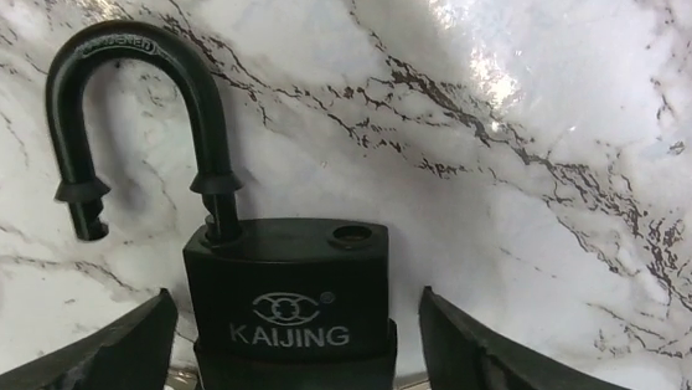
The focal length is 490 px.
I want to know the distance between the gripper fingertips and the black padlock at pixel (297, 349). Answer in a sentence.
=> Distance is 2.3 centimetres.
Side of the marble at pixel (492, 98) with respect to the end effector: left or right? Tell me briefly.
=> Looks like right.
Moving forward 1 centimetre along where it's aimed, does the hand stay short of the marble at pixel (492, 98)? Write 1 for yes and 0 for no.
=> 1
